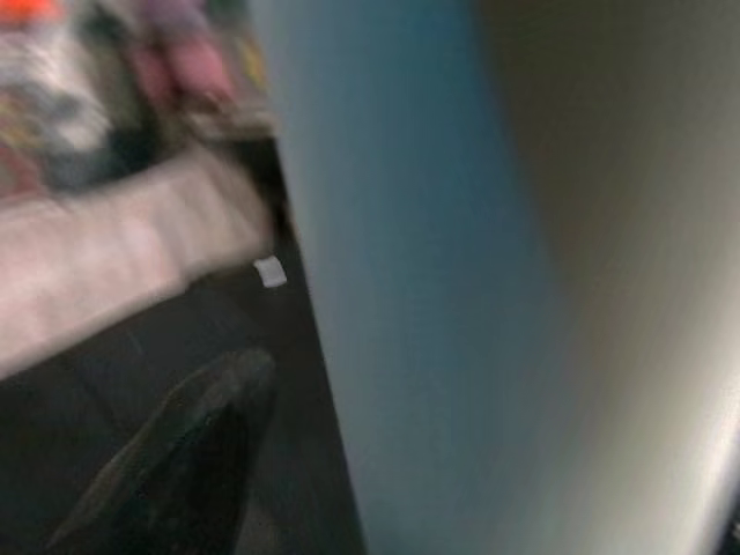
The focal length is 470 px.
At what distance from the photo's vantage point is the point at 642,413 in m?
0.076

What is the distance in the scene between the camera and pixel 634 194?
6.7cm

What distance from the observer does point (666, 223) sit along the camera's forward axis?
7.1 cm

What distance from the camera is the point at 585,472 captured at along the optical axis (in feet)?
0.240

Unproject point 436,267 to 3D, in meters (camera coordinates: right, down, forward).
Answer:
(0.009, -0.001, 0.063)

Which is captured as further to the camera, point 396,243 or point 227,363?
point 227,363

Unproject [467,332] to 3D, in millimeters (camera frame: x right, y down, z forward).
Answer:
(13, 8, 64)

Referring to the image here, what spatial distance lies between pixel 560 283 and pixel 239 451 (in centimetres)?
6.0

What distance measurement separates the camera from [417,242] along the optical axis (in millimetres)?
61

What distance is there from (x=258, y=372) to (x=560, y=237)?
5.7 centimetres

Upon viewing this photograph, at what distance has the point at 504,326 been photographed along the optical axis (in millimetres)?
65

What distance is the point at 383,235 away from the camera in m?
0.060

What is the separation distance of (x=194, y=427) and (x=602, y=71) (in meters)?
0.077

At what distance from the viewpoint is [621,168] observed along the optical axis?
65 mm

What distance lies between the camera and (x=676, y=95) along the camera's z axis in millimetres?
63

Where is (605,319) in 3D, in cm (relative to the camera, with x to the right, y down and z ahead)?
(3.6, 0.7, 7.1)

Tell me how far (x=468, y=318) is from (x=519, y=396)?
15 millimetres

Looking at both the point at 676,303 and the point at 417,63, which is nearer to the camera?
the point at 417,63

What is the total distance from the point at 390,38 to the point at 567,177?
3.0 centimetres
